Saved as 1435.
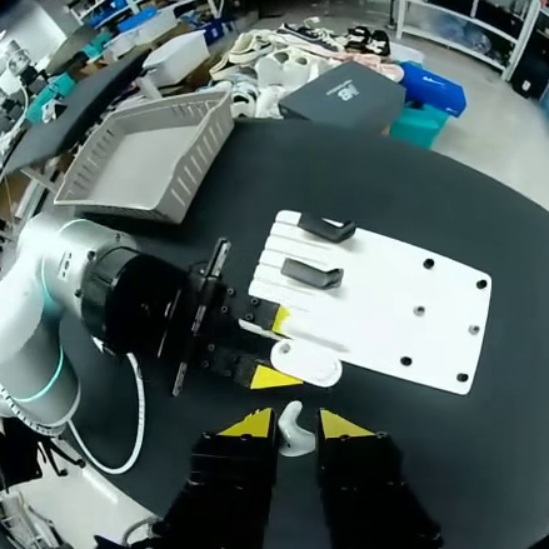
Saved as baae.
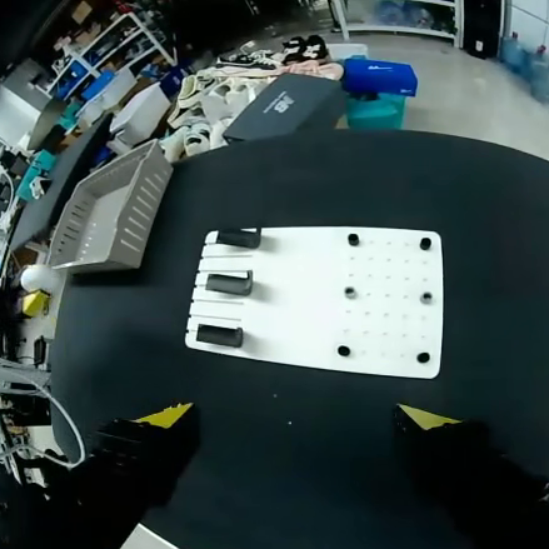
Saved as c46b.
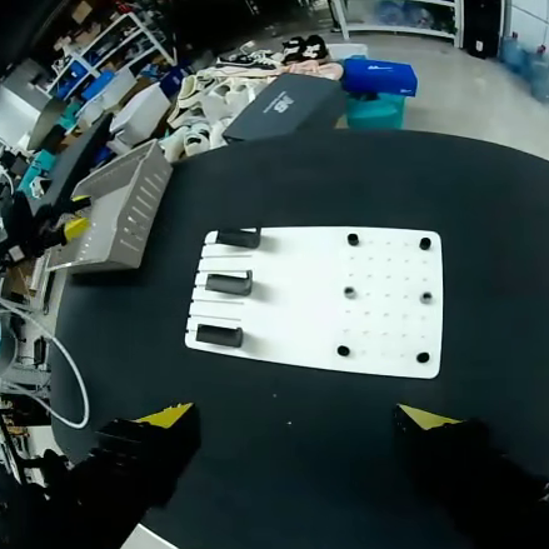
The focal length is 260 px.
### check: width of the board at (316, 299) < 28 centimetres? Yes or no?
Yes.

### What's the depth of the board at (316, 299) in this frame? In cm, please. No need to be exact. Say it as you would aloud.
Twenty-eight centimetres.

